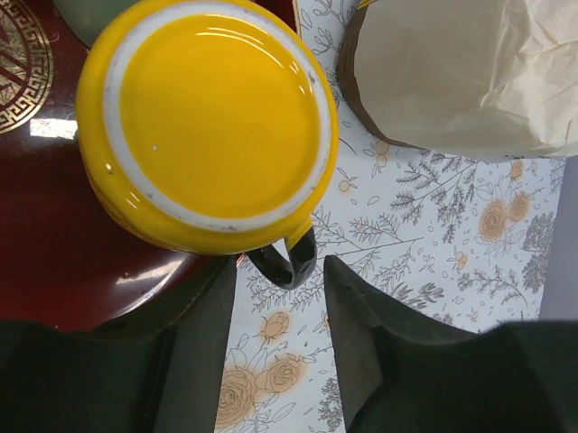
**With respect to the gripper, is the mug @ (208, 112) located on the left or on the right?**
Should be left.

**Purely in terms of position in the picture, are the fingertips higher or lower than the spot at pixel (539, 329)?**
In the picture, the fingertips appear higher than the spot at pixel (539, 329).

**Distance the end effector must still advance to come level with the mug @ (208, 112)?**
0.5 inches from the fingertips.

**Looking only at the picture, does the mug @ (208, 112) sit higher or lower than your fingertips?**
The mug @ (208, 112) is higher in the picture.

